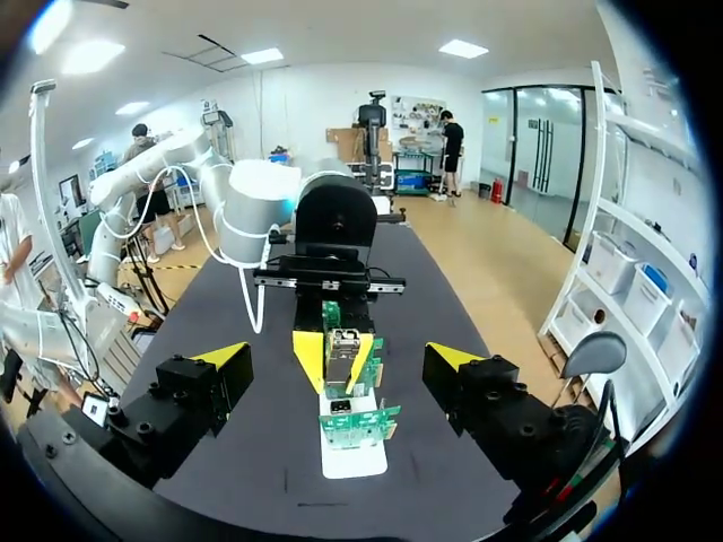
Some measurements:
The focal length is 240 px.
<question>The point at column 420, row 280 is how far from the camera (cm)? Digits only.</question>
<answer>55.1</answer>
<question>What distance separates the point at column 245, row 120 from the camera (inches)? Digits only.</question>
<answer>127.7</answer>
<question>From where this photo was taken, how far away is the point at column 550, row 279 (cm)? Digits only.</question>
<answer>164.7</answer>
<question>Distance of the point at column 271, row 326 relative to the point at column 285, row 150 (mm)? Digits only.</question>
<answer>3299</answer>
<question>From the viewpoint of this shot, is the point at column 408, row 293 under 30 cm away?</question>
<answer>No</answer>
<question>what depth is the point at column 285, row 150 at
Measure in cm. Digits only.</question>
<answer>312.0</answer>
